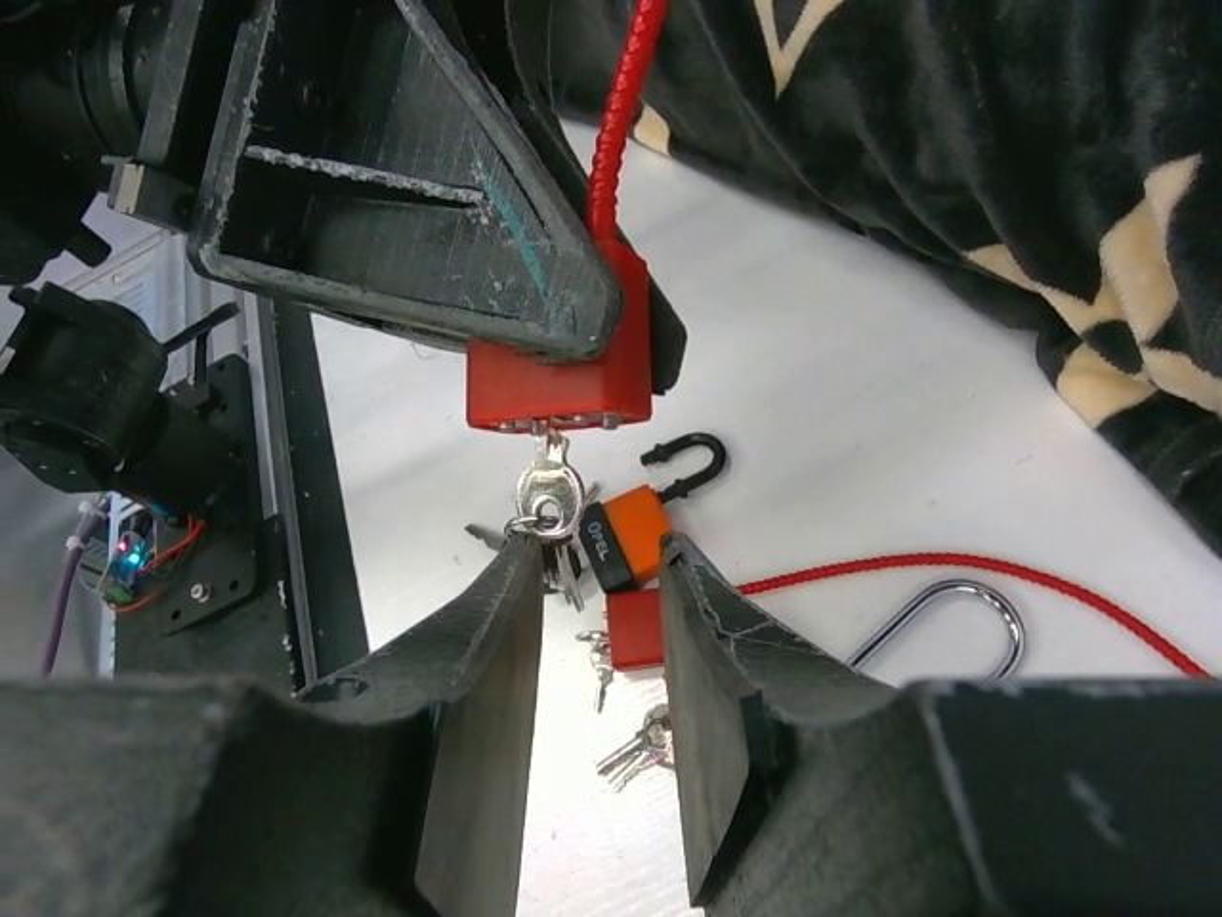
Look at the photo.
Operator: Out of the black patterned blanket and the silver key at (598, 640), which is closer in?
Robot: the black patterned blanket
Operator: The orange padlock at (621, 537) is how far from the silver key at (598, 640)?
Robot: 1.9 inches
